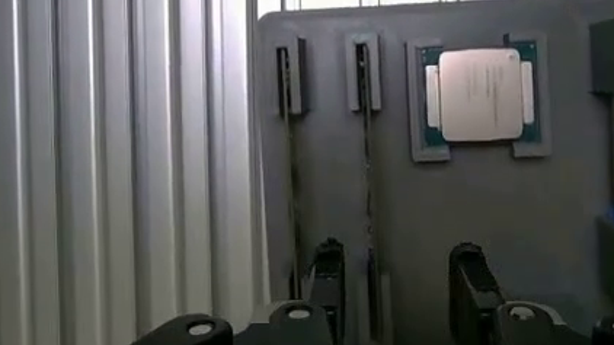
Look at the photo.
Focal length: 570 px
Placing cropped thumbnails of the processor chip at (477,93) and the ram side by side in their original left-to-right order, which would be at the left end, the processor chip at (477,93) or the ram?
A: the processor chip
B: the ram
B
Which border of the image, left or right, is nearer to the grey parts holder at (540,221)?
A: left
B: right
B
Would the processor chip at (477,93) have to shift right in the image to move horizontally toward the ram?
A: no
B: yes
A
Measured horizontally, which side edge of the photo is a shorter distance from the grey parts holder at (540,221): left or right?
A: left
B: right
B
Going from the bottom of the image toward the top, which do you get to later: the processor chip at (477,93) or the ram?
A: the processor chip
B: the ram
A
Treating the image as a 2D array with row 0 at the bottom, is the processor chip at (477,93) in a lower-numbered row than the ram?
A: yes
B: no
B
